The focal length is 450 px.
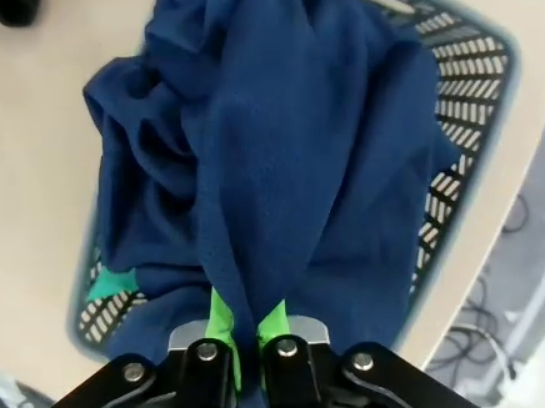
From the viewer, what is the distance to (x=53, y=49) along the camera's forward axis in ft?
1.17

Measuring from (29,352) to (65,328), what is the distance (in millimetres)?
64

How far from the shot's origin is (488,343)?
147.1 centimetres

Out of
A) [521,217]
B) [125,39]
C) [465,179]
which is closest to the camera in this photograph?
[465,179]

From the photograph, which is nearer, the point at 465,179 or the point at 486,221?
the point at 465,179

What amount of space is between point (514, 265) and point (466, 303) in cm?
21.3

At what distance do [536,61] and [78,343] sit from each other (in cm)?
45.7

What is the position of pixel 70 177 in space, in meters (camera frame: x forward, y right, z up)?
(0.387, -0.183, 0.023)

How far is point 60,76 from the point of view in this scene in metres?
0.36

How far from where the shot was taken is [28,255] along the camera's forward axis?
15.93 inches

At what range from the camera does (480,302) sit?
1.43 meters

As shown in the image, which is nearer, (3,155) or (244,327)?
(244,327)

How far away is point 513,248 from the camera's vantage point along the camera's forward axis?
4.551 feet

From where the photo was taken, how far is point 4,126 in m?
0.37

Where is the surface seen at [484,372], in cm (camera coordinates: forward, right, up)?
(150.4, 79.4, -63.2)

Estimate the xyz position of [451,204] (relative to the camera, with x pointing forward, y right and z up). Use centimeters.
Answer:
(27.9, 11.5, 0.0)

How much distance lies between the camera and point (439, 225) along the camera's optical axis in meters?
0.29

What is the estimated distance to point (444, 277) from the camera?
420 millimetres

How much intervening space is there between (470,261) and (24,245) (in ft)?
1.44

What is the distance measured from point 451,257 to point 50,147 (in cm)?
38.9

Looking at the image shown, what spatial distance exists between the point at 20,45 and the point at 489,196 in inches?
18.04

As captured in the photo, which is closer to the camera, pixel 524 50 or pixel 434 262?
pixel 434 262

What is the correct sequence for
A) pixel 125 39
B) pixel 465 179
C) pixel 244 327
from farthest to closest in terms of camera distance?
pixel 125 39 → pixel 465 179 → pixel 244 327
